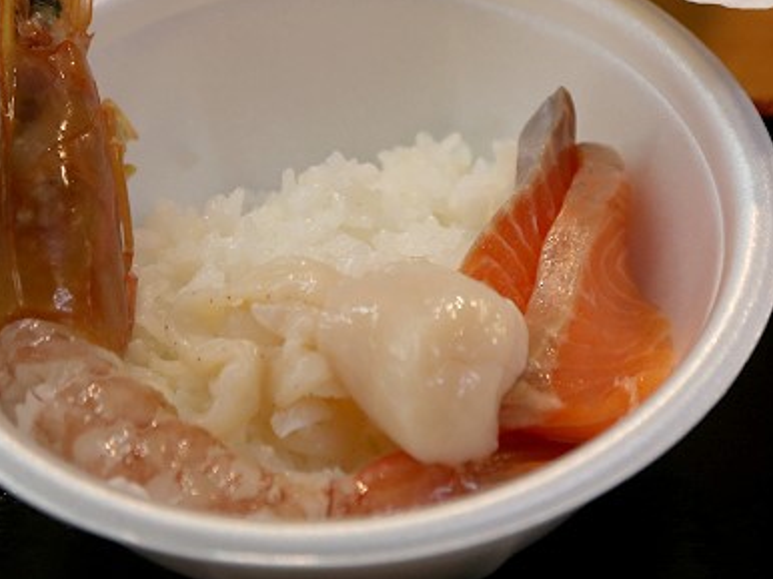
Prompt: How far is the white plastic bowl seen at <359, 85> to the raw shrimp seen at <93, 233>? Use a full sentence.
Response: The distance of the white plastic bowl seen at <359, 85> from the raw shrimp seen at <93, 233> is about 2.6in.

